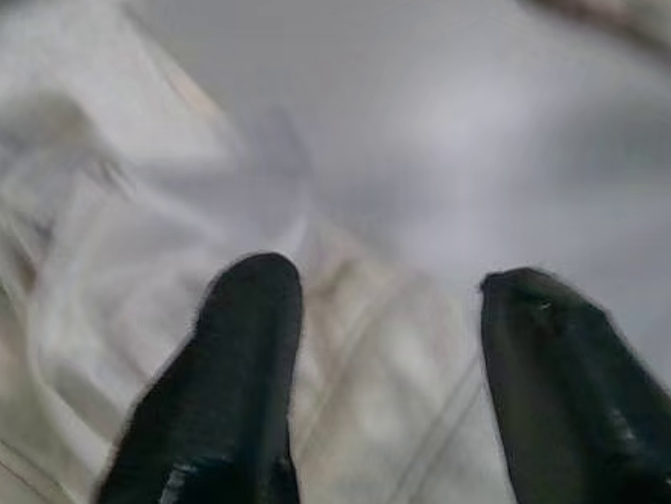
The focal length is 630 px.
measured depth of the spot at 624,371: 2.7 inches.
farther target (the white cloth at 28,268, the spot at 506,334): The white cloth at 28,268.
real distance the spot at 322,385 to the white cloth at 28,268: 6.2 inches.
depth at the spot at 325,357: 9.5 inches.
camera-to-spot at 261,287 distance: 3.4 inches.
